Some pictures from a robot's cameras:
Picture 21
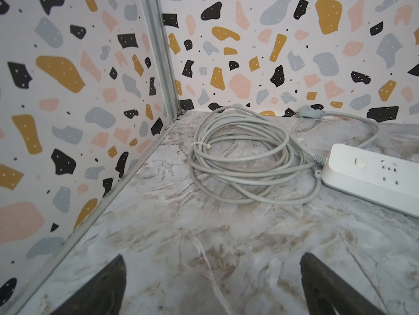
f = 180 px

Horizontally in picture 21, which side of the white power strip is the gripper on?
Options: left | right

left

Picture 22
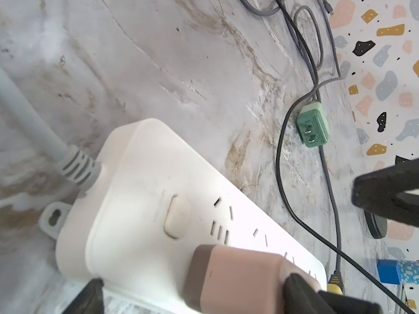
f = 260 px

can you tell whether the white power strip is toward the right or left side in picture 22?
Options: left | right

left

